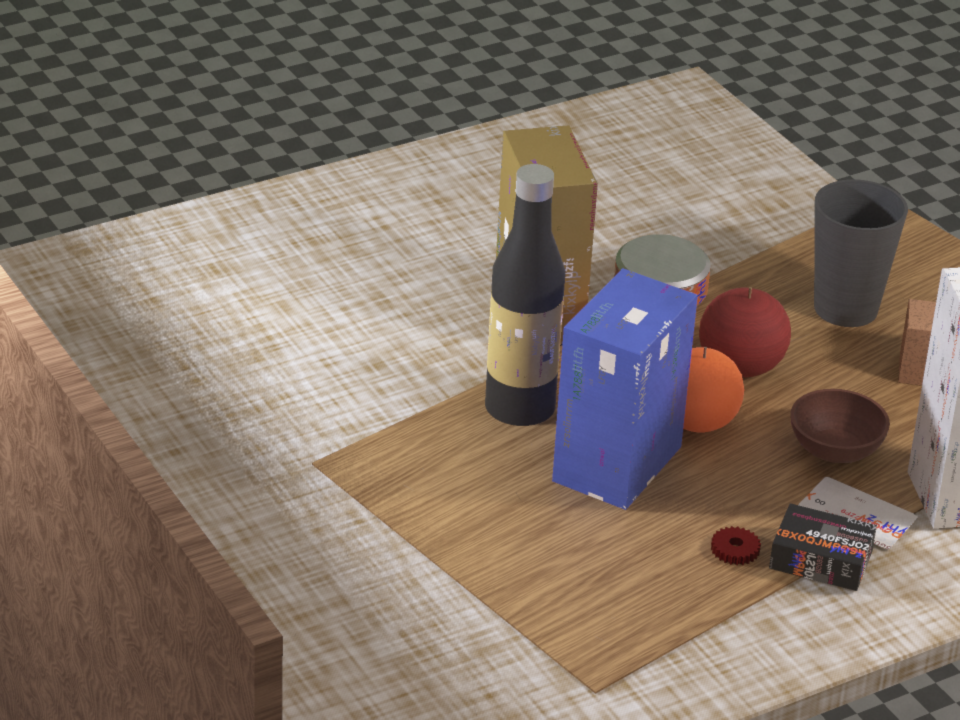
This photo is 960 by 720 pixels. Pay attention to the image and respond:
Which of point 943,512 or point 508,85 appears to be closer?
point 943,512

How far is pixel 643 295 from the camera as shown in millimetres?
2259

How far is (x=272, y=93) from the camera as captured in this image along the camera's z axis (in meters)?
4.415

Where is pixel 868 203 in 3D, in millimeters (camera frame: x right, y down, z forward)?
(345, -139, 2505)

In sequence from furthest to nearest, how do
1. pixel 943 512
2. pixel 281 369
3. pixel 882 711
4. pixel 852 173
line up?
1. pixel 852 173
2. pixel 882 711
3. pixel 281 369
4. pixel 943 512

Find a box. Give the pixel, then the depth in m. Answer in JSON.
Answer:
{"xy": [623, 387], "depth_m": 2.219}

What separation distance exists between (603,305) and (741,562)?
0.231 meters

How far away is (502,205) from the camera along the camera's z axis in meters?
2.468

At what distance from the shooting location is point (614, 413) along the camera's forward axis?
2.237m

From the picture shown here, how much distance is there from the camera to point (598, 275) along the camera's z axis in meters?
2.561

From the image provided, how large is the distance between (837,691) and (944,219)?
7.092ft

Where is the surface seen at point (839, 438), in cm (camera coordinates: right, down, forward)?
(30.2, 6.6, 236.9)

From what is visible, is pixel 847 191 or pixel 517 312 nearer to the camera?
pixel 517 312

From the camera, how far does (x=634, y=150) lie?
2.738m

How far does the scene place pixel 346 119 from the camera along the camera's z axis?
171.71 inches

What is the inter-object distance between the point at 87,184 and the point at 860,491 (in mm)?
2098

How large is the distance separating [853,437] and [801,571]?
0.189 meters

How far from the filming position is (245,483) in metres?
2.294
